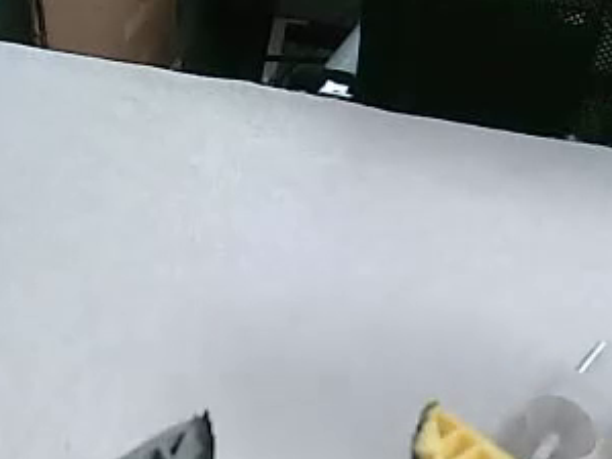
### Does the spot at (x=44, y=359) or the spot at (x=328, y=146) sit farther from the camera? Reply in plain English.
Of the spot at (x=44, y=359) and the spot at (x=328, y=146), the more distant from the viewpoint is the spot at (x=328, y=146).

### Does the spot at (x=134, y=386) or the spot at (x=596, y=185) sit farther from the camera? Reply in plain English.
Of the spot at (x=134, y=386) and the spot at (x=596, y=185), the more distant from the viewpoint is the spot at (x=596, y=185).

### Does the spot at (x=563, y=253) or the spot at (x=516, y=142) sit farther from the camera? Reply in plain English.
Of the spot at (x=563, y=253) and the spot at (x=516, y=142), the more distant from the viewpoint is the spot at (x=516, y=142).

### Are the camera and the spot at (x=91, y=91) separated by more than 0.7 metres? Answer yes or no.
no

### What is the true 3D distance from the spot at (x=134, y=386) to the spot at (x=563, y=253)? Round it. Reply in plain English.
From the spot at (x=134, y=386) to the spot at (x=563, y=253) it is 0.20 metres.

